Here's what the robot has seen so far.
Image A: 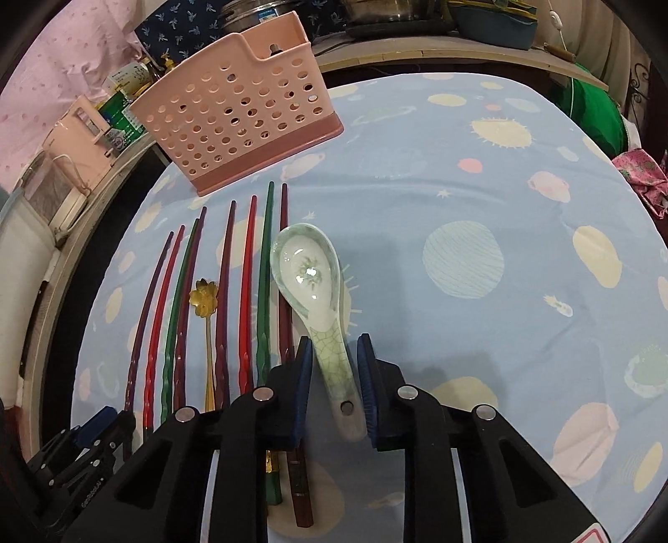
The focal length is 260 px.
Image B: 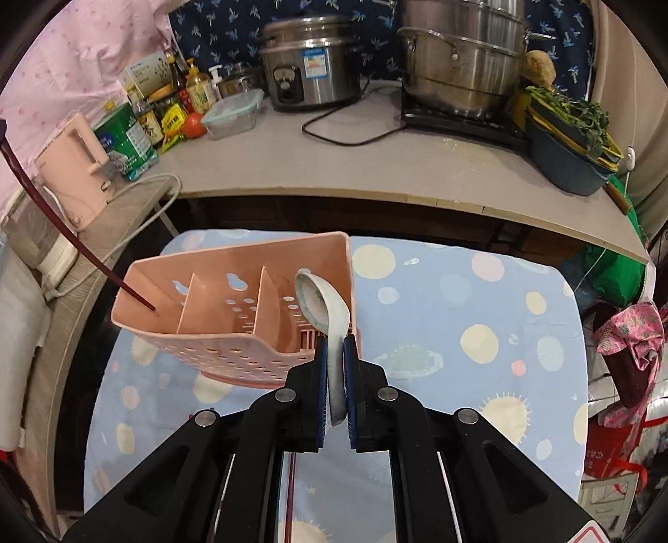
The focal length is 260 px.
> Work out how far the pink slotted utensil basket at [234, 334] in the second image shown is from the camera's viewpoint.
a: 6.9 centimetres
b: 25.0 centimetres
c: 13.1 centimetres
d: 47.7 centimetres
c
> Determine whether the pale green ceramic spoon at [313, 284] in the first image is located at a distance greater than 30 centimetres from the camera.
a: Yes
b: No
b
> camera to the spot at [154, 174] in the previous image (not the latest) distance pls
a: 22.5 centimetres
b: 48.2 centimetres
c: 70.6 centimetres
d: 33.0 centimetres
b
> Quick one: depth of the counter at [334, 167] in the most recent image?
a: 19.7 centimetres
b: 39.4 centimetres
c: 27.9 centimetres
b
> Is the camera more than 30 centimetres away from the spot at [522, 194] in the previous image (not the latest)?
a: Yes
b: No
b
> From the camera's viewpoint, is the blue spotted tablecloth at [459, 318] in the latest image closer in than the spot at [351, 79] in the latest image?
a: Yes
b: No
a
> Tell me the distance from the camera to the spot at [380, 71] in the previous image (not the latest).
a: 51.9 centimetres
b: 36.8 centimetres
b
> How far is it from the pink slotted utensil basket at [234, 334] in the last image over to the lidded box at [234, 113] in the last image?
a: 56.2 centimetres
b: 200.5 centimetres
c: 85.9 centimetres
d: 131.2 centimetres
a
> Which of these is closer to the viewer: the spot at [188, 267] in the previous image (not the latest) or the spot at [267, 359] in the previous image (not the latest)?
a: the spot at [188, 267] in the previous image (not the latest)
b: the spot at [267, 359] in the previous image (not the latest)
b
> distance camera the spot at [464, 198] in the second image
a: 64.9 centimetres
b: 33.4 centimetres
b
